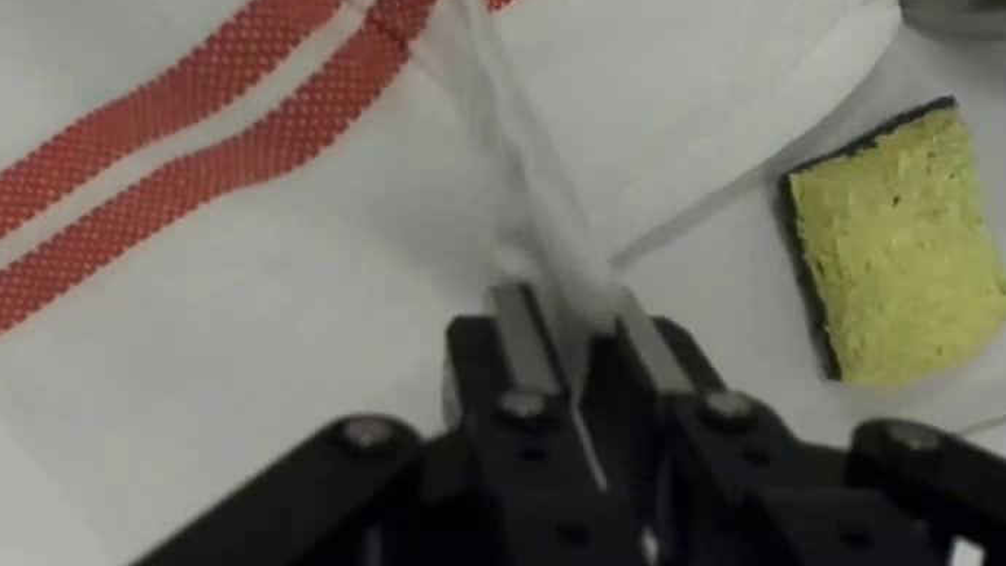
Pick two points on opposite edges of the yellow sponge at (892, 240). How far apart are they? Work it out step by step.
Actual span ≈ 6.9 cm
Edge pixels: (861, 136), (934, 374)
Span in the image = √((934 − 861)² + (374 − 136)²) = 249 px
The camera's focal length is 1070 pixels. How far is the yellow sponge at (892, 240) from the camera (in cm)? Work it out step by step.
Distance = focal length × actual span ÷ span in the image = 1070 × 6.9 ÷ 249 = 29.7 cm
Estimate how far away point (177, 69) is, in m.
0.243
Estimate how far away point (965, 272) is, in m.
0.290
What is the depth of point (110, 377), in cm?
25.1
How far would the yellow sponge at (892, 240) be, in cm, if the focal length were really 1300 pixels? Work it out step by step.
Distance = focal length × actual span ÷ span in the image = 1300 × 6.9 ÷ 249 = 36.0 cm
